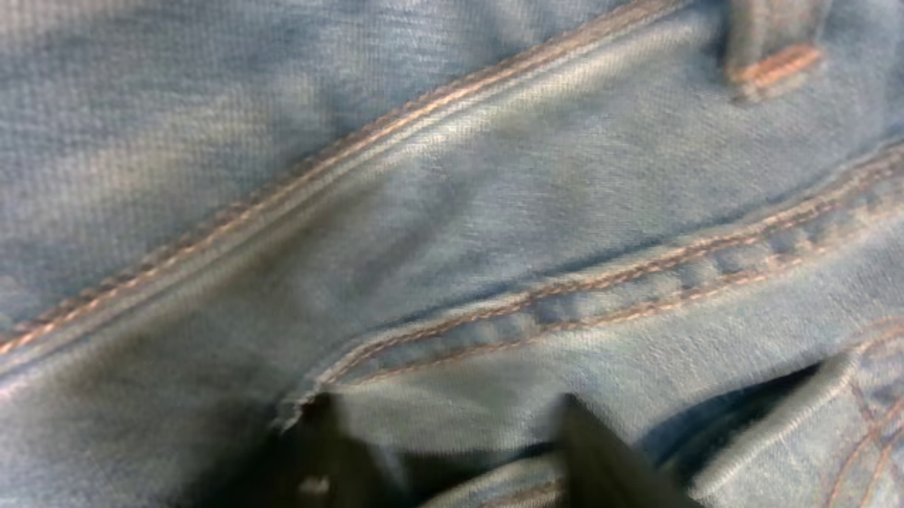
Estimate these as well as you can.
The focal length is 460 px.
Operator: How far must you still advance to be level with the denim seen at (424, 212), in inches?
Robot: 0.9 in.
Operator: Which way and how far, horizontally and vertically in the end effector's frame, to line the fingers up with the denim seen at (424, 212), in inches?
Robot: 0.2 in left, 1.4 in up.
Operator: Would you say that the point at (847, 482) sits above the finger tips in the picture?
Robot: No.
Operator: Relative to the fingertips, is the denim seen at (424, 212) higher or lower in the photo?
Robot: Higher.
